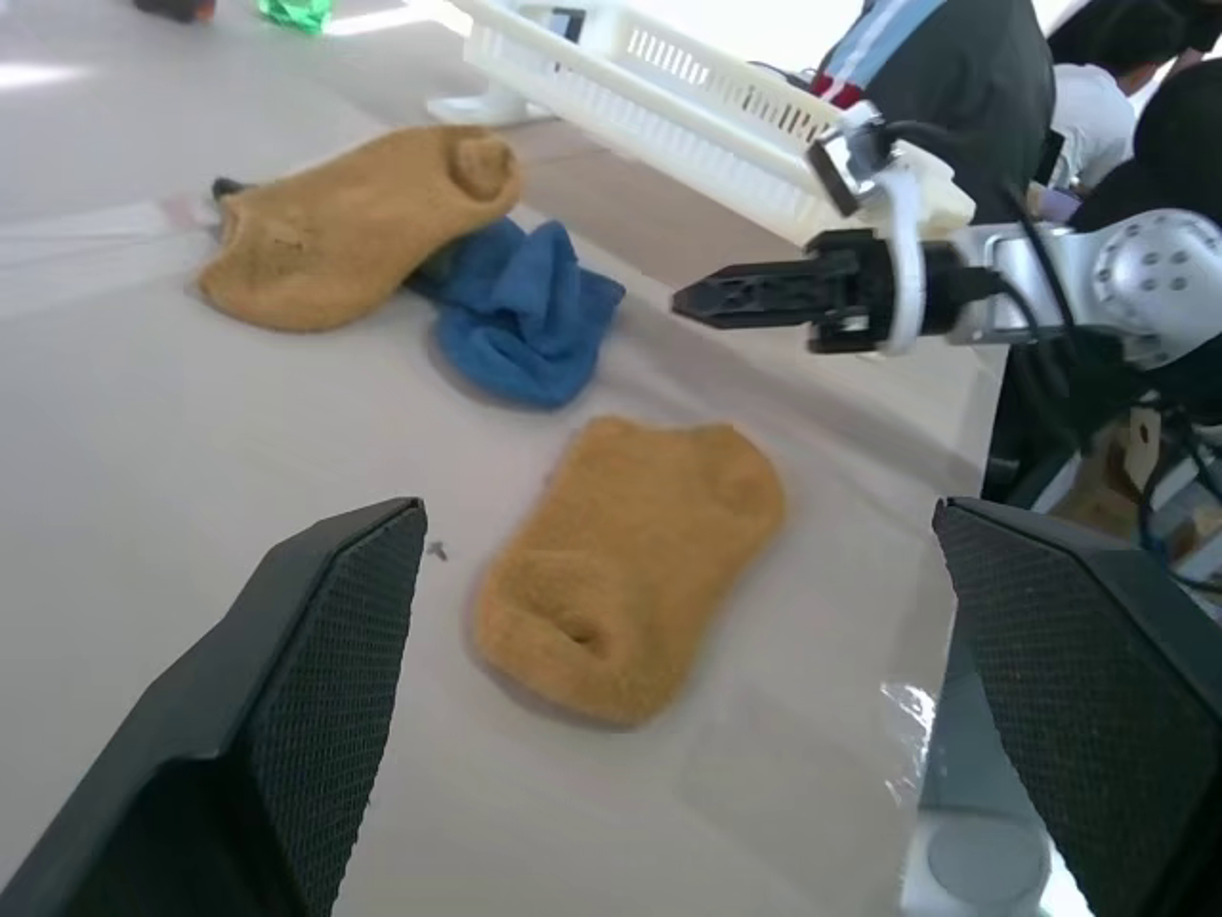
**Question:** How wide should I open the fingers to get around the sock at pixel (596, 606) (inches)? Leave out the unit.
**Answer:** 3

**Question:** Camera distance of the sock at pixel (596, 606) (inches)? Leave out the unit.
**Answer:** 10

